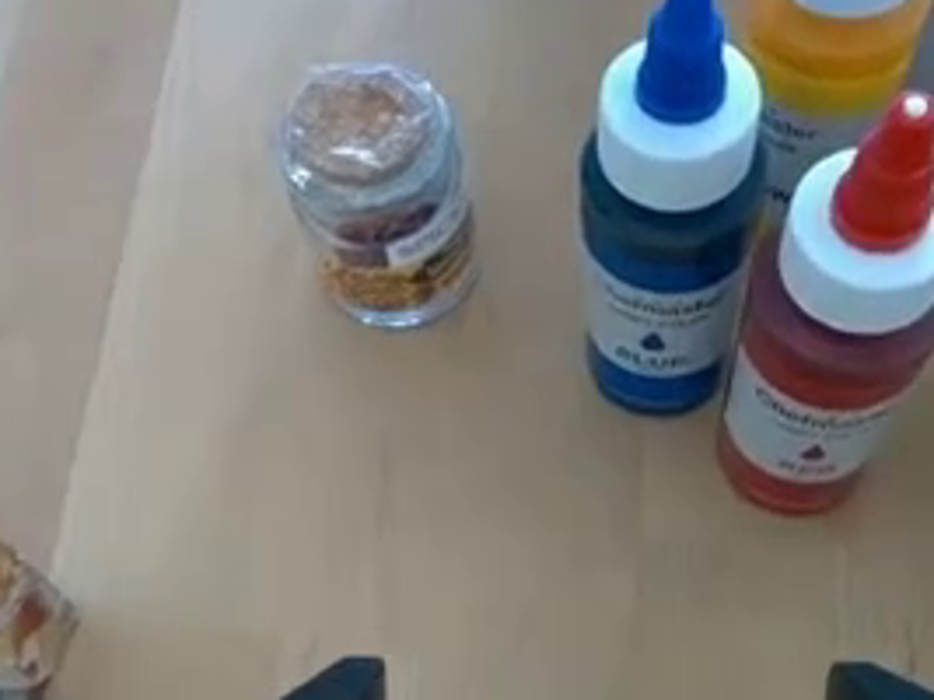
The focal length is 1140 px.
- To make space for a caption beside the blue bottle seen at (x=676, y=155), away from the red bottle seen at (x=848, y=309), should the image be padded on the left or right edge?
- left
- If a sideways scanning beam hits the red bottle seen at (x=848, y=309) after the blue bottle seen at (x=676, y=155), is it travelling toward the left or right?
- right
- Scanning upward from the bottom edge of the image, which of the red bottle seen at (x=848, y=309) or the blue bottle seen at (x=676, y=155) do you hit first?
- the red bottle
